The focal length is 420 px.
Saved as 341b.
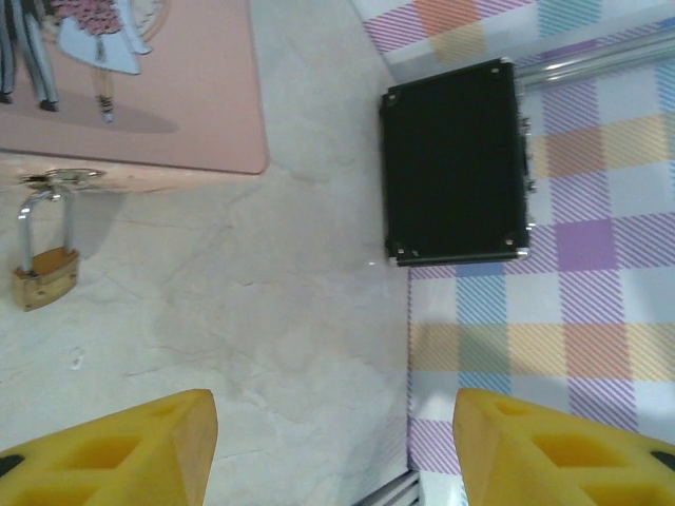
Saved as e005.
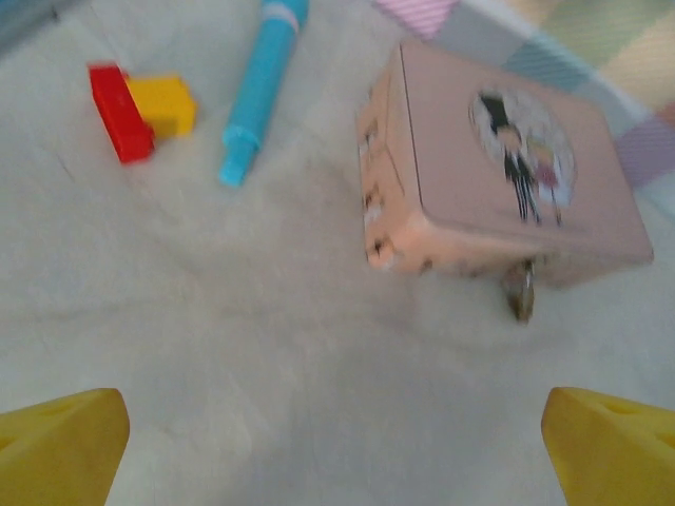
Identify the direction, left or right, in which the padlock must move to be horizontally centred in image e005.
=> left
